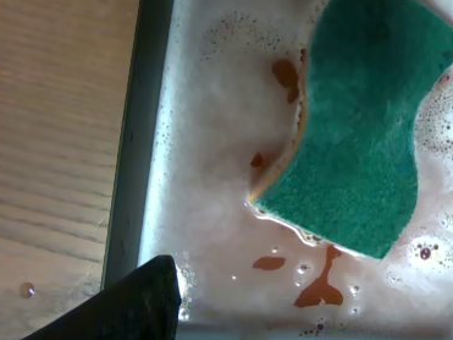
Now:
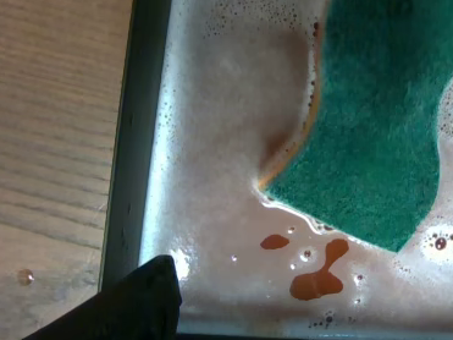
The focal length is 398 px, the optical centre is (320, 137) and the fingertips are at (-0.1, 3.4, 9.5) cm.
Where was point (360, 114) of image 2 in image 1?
[344, 131]
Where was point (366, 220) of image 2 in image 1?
[352, 230]
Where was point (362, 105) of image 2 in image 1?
[345, 123]
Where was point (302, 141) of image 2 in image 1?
[291, 156]
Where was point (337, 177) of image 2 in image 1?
[323, 190]
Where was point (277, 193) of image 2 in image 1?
[267, 205]
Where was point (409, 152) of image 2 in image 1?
[389, 165]
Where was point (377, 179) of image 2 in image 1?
[361, 190]
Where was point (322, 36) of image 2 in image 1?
[308, 60]
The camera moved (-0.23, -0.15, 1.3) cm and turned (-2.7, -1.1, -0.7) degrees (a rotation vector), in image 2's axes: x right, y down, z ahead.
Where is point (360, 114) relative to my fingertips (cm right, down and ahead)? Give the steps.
Match in image 1: (344, 131)
Lens distortion: small
Corrected for the turn = (344, 131) rotated by (2.7, 1.1, 0.7) degrees = (352, 113)
Parallax in x = 352 - 360 = -8 px, too small to triangulate
Depth by eye ≈ 16.4 cm
Right of the camera = (x - centre x) × depth / focal length = (360 - 320) × 16.4 / 398 = 1.6 cm
Down from the camera = (y - centre y) × depth / focal length = (114 - 137) × 16.4 / 398 = -0.9 cm
Offset = (right, down, depth) - fingertips = (1.6, -0.9, 16.4) - (-0.1, 3.4, 9.5) = (1.7, -4.3, 6.9) cm
Is that point where the fingertips would close? no
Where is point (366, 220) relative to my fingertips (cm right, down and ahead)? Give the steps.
Match in image 1: (352, 230)
Lens distortion: small
Corrected for the turn = (352, 230) rotated by (2.7, 1.1, 0.7) degrees = (358, 211)
Parallax in y = 211 - 220 = -9 px, too small to triangulate
Depth by eye ≈ 16.7 cm
Right of the camera = (x - centre x) × depth / focal length = (366 - 320) × 16.7 / 398 = 1.9 cm
Down from the camera = (y - centre y) × depth / focal length = (220 - 137) × 16.7 / 398 = 3.5 cm
Offset = (right, down, depth) - fingertips = (1.9, 3.5, 16.7) - (-0.1, 3.4, 9.5) = (2.0, 0.1, 7.2) cm
Is that point where the fingertips would close? no
